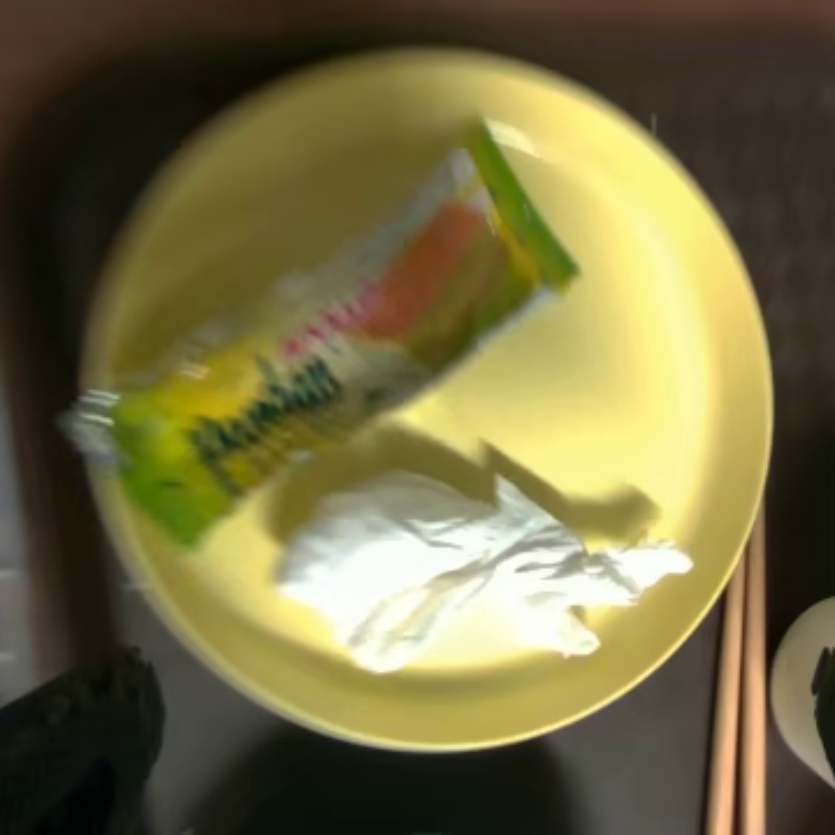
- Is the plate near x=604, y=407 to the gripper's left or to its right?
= right
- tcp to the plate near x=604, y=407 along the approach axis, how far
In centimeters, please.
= 13.7
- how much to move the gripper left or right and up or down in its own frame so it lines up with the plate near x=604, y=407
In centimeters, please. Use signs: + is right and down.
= 3.7, 2.5
